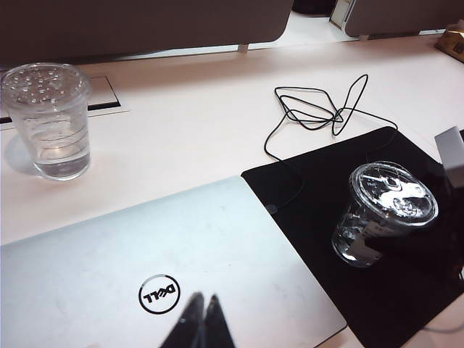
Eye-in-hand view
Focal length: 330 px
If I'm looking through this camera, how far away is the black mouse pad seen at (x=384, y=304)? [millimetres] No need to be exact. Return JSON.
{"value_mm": 389}
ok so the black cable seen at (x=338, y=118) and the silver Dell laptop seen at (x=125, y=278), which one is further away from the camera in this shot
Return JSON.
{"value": "black cable"}
